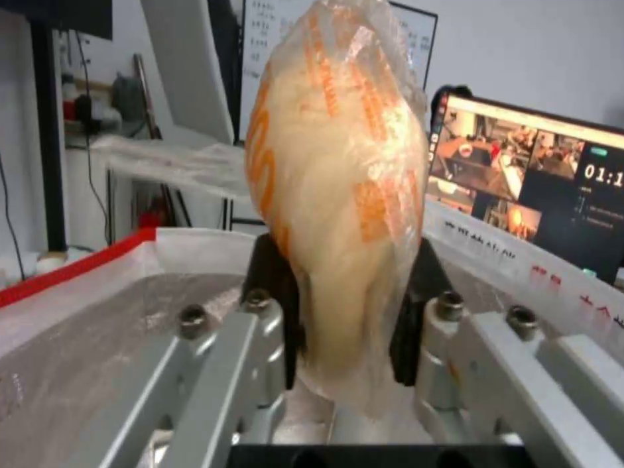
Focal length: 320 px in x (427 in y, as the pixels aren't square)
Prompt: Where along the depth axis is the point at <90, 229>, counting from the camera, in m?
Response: Its depth is about 1.483 m.

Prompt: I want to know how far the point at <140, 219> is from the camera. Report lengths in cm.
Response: Looks like 231.8 cm.

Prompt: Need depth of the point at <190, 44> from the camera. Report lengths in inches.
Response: I'd say 49.2 in.

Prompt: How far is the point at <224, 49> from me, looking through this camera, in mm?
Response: The camera is 1356 mm from the point at <224, 49>.

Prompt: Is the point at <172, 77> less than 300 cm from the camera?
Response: yes

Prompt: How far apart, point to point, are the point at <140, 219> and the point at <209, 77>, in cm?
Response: ~136.0 cm

